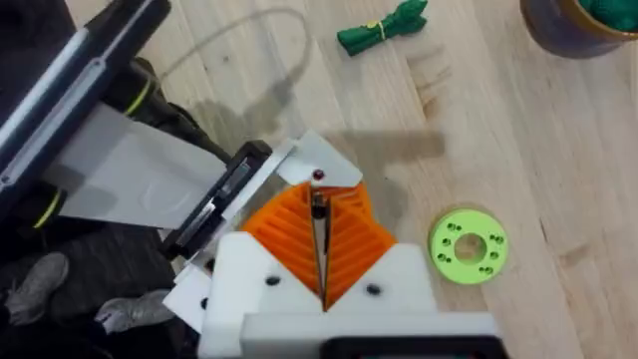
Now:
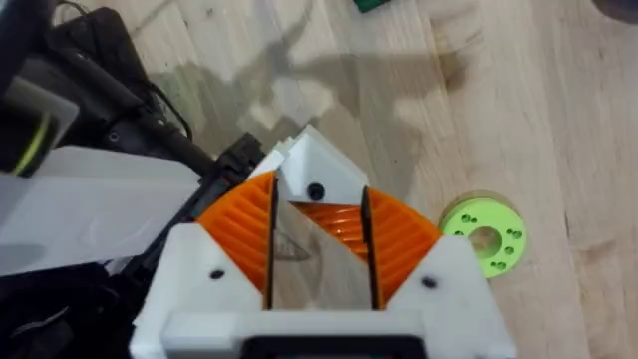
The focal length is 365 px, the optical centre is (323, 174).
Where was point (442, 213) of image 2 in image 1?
[431, 223]
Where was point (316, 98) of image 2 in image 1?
[314, 124]
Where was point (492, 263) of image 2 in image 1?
[480, 268]
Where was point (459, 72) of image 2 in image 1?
[434, 100]
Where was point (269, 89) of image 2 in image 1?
[274, 121]
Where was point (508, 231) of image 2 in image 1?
[491, 237]
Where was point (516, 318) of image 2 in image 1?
[509, 325]
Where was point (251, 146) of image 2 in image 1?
[265, 146]
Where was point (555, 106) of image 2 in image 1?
[518, 125]
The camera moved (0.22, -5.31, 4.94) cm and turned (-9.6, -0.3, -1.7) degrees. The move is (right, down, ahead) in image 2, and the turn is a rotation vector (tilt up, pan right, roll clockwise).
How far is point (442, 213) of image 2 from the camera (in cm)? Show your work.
Same point in image 1: (431, 223)
Lens distortion: small
Corrected for the turn = (431, 223) rotated by (9.6, 0.3, 1.7) degrees = (432, 165)
Parallax in y = 165 - 213 = -48 px
Pixels from centre = 165 - 174 = -9 px
Depth = (focal length * move down - pixels from centre * move ahead) / parallax = (365 * (-5.31) - (-9) * 4.94) / (-48) = (-1938.15 - (-44.46)) / (-48) = -1893.69 / (-48) = 39.5 cm
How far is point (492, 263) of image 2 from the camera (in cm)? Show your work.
Same point in image 1: (480, 268)
Lens distortion: small
Corrected for the turn = (480, 268) rotated by (9.6, 0.3, 1.7) degrees = (476, 210)
Parallax in y = 210 - 263 = -53 px
Pixels from centre = 210 - 174 = 36 px
Depth = (focal length * move down - pixels from centre * move ahead) / parallax = (365 * (-5.31) - 36 * 4.94) / (-53) = (-1938.15 - 177.84) / (-53) = -2115.99 / (-53) = 39.9 cm
